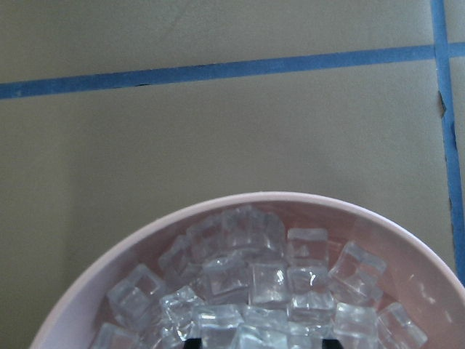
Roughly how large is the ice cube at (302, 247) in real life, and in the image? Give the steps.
Actual span ~ 2.2 cm
Edges: (287, 247), (327, 247)
Span in the image = 327 - 287 = 40 px
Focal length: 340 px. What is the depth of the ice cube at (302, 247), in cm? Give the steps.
Distance = focal length * actual span / span in the image = 340 * 2.2 / 40 = 18.7 cm
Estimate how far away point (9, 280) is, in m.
0.216
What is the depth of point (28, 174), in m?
0.216
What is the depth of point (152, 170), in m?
0.223
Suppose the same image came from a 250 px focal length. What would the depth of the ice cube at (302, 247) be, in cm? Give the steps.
Distance = focal length * actual span / span in the image = 250 * 2.2 / 40 = 13.8 cm
